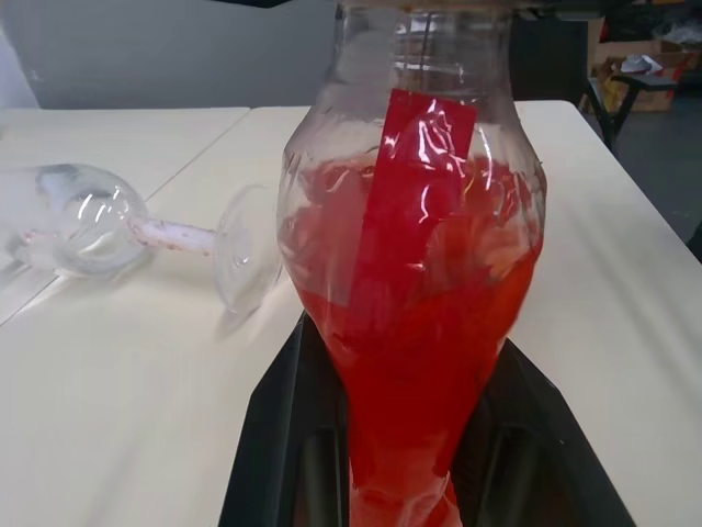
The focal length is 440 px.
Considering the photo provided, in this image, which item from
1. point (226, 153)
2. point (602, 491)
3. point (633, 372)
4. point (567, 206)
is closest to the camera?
point (602, 491)

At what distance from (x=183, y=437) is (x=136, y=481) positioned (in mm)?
23

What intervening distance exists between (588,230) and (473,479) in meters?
0.272

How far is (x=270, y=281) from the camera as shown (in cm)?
25.6

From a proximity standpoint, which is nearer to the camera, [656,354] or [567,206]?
[656,354]

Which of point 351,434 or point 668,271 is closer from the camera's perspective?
point 351,434

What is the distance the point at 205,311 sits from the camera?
0.809 ft

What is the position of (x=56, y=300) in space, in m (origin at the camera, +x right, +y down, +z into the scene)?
(-0.183, 0.026, 0.264)

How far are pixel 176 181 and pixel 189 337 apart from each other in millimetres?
219

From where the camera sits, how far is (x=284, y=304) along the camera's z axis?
0.246 m

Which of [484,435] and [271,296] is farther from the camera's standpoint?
[271,296]

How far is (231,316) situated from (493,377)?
0.199 meters

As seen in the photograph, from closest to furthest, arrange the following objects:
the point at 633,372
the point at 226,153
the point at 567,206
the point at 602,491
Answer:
the point at 602,491
the point at 633,372
the point at 567,206
the point at 226,153

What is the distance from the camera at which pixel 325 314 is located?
0.063 meters

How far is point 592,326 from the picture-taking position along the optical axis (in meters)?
0.219

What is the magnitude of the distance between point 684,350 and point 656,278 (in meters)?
0.056

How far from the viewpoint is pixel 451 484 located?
73 mm

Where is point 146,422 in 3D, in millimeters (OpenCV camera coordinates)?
(-91, 72, 189)

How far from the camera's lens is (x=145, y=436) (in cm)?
18.3

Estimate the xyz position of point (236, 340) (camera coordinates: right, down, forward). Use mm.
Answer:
(-61, 43, 228)

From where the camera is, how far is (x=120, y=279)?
274 millimetres

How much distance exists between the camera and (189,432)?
0.183m
